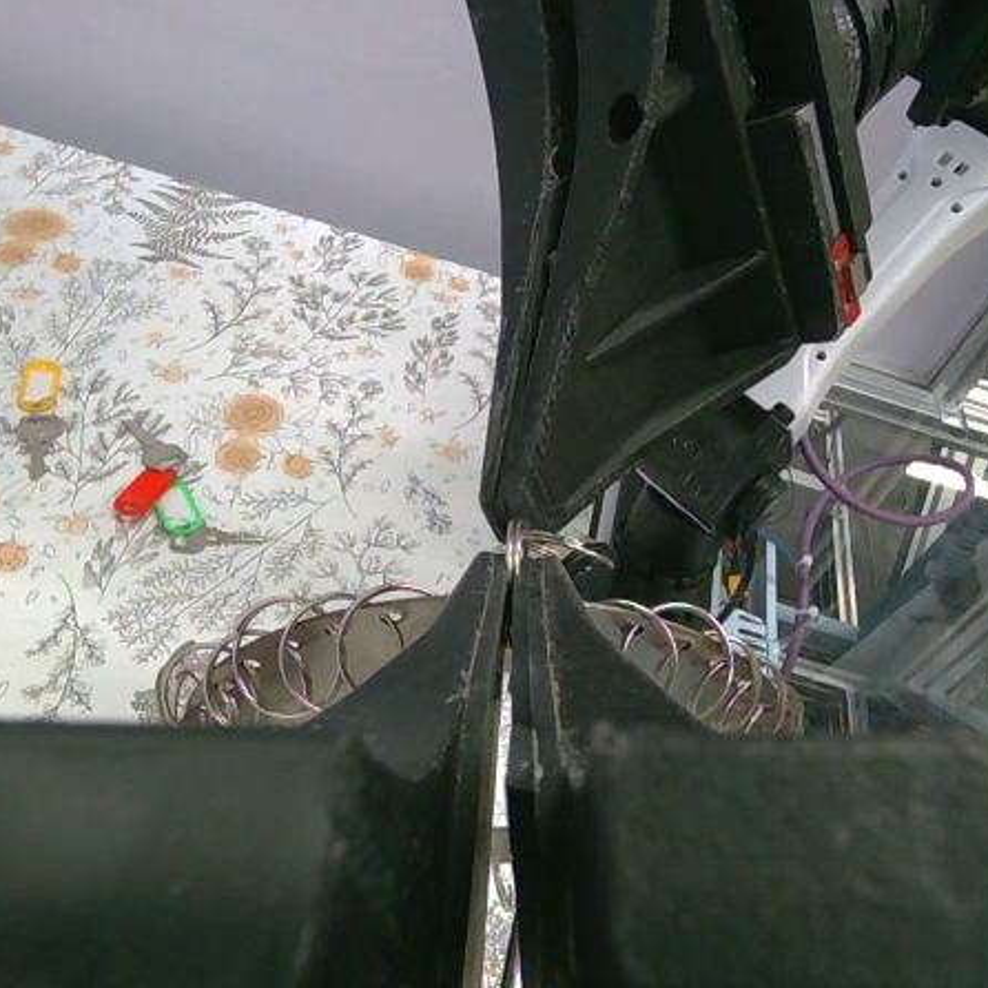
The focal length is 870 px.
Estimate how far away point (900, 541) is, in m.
0.658
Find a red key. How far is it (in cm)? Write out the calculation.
Pixel: (147, 490)
Edges: (123, 515), (169, 469)
Size in the image = √((169 − 123)² + (515 − 469)²) = 65 px
Actual size ≈ 3.9 cm
Depth = focal length × actual size ÷ size in the image = 870 × 3.9 ÷ 65 = 52.2 cm
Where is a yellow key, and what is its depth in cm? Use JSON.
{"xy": [38, 395], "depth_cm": 55.5}
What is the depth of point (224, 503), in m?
0.533
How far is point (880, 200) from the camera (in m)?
0.485
